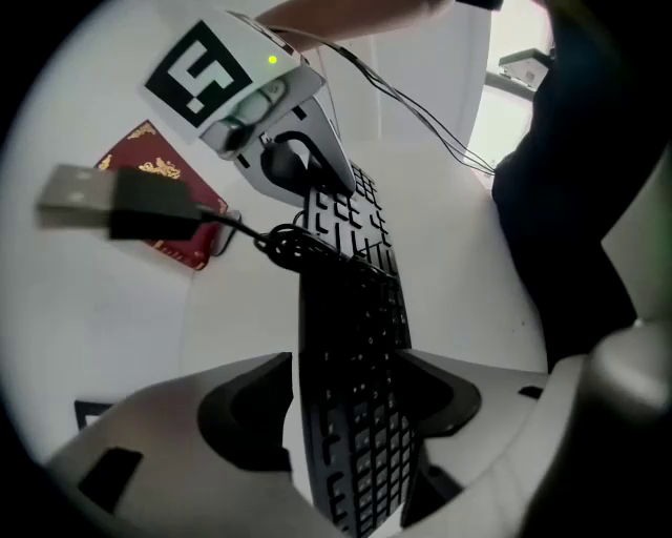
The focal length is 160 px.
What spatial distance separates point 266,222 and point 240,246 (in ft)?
0.22

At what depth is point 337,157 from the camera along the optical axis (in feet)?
0.39

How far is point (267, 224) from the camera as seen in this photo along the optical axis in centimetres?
27.7

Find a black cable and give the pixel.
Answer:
[299, 245]

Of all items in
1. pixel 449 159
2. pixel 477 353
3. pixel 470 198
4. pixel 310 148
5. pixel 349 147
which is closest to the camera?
pixel 310 148

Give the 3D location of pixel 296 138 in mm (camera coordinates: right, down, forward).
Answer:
(-34, -109, 105)

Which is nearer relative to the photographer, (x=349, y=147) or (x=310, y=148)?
(x=310, y=148)

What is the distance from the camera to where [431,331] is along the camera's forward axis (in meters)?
0.17

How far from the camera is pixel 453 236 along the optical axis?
0.659 feet

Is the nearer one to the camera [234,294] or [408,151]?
[234,294]

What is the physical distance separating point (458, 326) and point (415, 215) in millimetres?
168

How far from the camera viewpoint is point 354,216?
14.3 centimetres

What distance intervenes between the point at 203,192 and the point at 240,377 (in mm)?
395

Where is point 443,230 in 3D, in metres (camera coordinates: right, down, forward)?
(0.157, -0.060, 0.207)

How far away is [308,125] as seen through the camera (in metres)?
0.10

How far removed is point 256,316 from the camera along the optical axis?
0.700 feet

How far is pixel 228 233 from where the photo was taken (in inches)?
10.87

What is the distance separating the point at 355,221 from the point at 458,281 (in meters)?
0.16
